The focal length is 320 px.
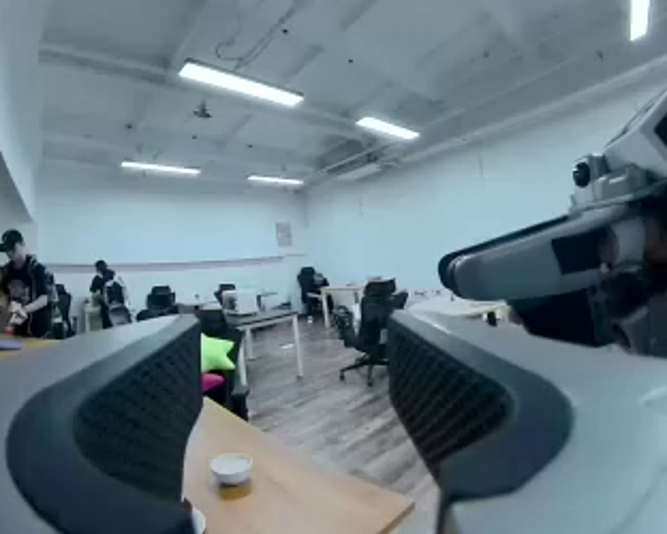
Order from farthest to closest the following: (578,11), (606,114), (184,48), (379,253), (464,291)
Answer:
1. (379,253)
2. (606,114)
3. (578,11)
4. (184,48)
5. (464,291)

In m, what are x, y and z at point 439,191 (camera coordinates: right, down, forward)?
(1.955, -1.311, 5.663)

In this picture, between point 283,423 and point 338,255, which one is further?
point 338,255

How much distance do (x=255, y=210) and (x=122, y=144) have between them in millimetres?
3359

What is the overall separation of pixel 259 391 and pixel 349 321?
1251mm

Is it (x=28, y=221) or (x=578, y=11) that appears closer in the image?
(x=578, y=11)

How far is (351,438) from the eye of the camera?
242.4cm

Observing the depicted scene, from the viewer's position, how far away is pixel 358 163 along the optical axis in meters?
6.100

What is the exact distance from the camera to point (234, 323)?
346.1 cm

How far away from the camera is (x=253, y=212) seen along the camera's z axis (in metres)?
7.038

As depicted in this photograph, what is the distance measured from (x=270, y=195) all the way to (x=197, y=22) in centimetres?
509.7

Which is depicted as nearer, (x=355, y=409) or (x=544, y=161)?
(x=355, y=409)

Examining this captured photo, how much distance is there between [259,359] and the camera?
15.566 feet

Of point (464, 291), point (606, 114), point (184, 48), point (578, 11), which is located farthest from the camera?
point (606, 114)

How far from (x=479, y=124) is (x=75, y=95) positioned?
6.044 meters

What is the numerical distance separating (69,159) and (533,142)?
7722 millimetres

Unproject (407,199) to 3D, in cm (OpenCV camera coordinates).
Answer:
(144.3, -125.4, 609.8)

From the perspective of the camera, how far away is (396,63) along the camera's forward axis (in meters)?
3.790

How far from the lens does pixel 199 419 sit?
1.155m

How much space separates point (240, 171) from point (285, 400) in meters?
4.498

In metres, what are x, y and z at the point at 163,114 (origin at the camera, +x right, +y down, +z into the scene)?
(-2.496, -2.105, 3.906)

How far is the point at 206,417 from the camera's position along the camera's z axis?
1.179 m

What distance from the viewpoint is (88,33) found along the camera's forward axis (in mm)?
2083
